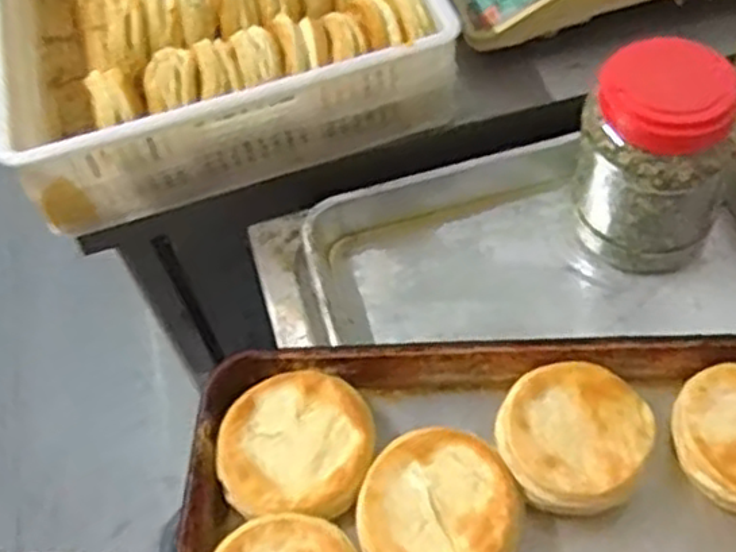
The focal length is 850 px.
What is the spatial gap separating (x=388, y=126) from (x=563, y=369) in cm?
30.0

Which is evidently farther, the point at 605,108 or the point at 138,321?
the point at 138,321

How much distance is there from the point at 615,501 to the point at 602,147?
0.275 metres

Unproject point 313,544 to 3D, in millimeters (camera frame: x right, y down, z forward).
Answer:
(-34, 173, 575)

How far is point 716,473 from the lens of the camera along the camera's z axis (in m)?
0.579

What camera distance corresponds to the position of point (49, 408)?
5.682 ft

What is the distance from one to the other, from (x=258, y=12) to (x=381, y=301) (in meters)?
0.312

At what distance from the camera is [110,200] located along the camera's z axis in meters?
0.788

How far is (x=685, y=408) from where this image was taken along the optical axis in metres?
0.606

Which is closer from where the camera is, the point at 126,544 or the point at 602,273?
the point at 602,273

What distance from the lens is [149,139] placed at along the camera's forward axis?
2.421 feet

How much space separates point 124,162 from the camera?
29.67 inches

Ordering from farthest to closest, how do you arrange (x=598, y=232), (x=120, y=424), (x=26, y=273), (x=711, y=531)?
(x=26, y=273) > (x=120, y=424) > (x=598, y=232) > (x=711, y=531)

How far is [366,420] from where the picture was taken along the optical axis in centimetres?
62.7

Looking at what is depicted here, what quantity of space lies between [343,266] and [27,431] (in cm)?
114.6

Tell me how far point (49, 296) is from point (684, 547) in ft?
5.242

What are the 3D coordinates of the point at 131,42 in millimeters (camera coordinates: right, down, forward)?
(-231, -229, 824)

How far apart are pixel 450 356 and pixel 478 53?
381mm

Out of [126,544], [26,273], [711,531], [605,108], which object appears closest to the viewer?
[711,531]

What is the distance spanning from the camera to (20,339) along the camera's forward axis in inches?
72.91

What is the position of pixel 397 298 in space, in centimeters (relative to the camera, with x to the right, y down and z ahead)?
(2.7, 2.0, 77.3)

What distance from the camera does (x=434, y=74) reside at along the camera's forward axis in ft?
2.541

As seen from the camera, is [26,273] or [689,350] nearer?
[689,350]
